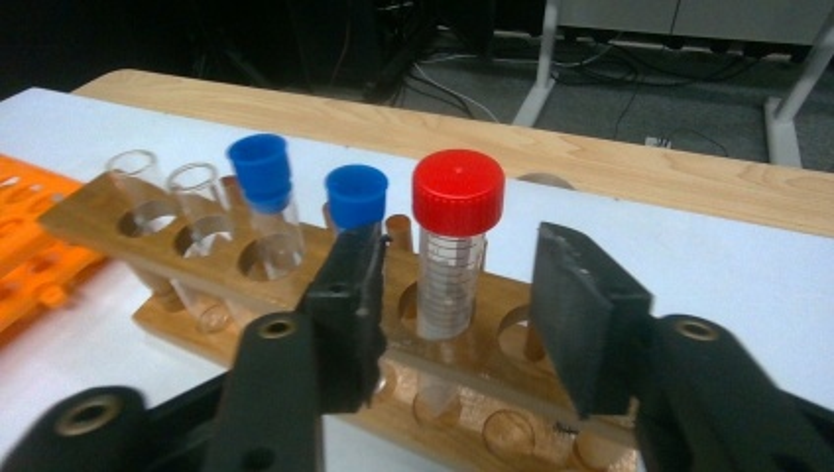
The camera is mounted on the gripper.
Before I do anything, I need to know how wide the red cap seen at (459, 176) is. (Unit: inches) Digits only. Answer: 0.8
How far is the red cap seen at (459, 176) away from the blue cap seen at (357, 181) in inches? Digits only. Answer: 1.2
